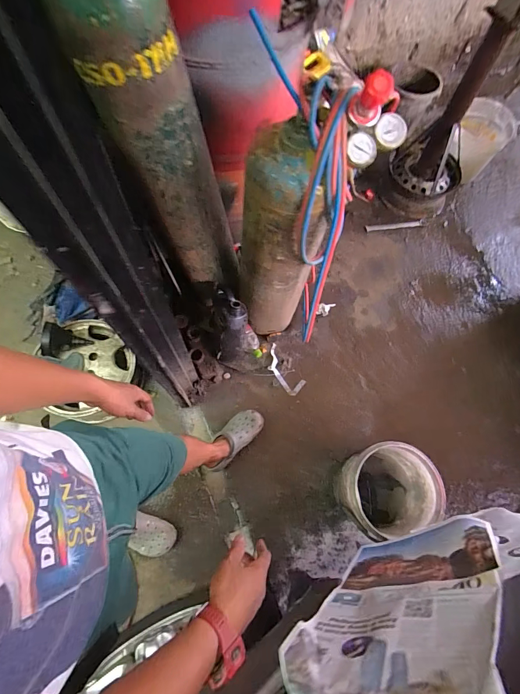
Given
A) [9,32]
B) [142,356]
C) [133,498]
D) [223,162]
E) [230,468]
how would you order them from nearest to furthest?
[9,32] < [133,498] < [142,356] < [223,162] < [230,468]

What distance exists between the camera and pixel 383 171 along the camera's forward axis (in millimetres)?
1726

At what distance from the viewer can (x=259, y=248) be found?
100.3 cm

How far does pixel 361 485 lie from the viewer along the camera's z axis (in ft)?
4.175

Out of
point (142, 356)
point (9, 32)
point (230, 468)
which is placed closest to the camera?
point (9, 32)

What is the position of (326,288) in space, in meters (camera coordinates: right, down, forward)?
(0.317, -0.278, 1.617)

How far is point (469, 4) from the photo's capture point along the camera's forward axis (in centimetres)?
175.4

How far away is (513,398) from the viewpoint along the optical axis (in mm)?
1504

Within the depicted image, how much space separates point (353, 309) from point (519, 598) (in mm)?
1252

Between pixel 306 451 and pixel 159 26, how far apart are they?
134.2 centimetres

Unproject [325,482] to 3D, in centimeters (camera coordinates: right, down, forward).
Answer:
(26.0, 53.9, 134.9)

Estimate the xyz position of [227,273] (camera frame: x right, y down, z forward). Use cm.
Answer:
(-12.6, -28.2, 130.1)

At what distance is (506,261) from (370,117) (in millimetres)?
1489

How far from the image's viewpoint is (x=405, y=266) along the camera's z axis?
67.70 inches

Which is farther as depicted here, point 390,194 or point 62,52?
point 390,194

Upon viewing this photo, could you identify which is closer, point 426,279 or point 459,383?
point 459,383

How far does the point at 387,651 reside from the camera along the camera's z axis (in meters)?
0.476

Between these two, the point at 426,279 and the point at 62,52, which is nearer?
the point at 62,52

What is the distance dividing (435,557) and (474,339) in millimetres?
1224

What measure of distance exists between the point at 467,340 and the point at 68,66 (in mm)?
1739

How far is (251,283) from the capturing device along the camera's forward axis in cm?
121.9

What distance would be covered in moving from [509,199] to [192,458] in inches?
84.93

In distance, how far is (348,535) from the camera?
1286 millimetres
